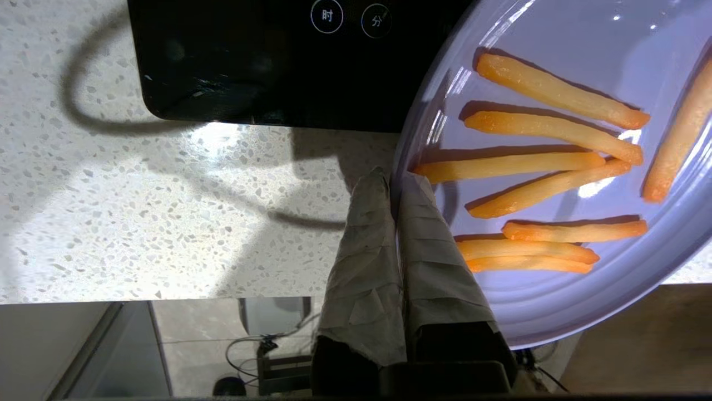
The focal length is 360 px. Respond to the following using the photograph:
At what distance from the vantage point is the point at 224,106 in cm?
14.8

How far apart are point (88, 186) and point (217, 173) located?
5.7 cm

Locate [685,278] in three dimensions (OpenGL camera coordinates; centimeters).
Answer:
(22.7, -5.1, -24.5)

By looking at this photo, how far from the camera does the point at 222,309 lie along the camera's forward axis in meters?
1.26

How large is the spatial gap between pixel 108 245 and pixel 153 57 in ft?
0.31

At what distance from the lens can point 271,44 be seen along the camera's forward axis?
0.14m

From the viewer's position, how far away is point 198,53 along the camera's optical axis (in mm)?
137

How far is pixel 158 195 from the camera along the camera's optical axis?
0.545 ft

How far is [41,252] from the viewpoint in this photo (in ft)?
0.56

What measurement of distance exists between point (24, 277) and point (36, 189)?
2.01 inches

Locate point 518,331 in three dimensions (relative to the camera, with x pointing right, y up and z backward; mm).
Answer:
(88, -69, -194)

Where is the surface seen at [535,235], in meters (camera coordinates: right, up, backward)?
(0.092, -0.016, -0.184)

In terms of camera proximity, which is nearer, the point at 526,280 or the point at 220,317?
the point at 526,280

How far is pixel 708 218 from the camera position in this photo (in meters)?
0.18

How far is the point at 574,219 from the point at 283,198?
0.15 meters

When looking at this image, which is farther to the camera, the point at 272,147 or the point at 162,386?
the point at 162,386

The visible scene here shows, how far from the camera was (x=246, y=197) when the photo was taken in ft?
0.57

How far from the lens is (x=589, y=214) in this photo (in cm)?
18.7

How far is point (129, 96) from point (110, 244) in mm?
74

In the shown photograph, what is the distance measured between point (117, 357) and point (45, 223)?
1.19 metres

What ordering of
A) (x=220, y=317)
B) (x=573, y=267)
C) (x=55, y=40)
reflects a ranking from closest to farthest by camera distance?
1. (x=55, y=40)
2. (x=573, y=267)
3. (x=220, y=317)

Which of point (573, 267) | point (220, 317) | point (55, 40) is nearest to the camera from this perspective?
point (55, 40)
